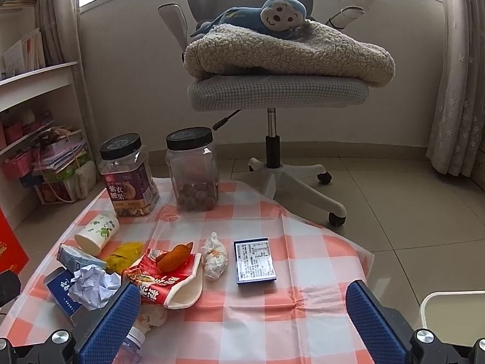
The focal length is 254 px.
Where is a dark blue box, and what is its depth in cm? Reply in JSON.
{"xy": [255, 262], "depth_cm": 37.7}
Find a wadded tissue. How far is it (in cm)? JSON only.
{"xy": [215, 258], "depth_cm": 37.7}
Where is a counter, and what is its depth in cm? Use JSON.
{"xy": [286, 356], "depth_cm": 26.6}
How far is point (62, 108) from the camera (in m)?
1.11
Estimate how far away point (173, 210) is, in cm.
53.2
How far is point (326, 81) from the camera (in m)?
0.51
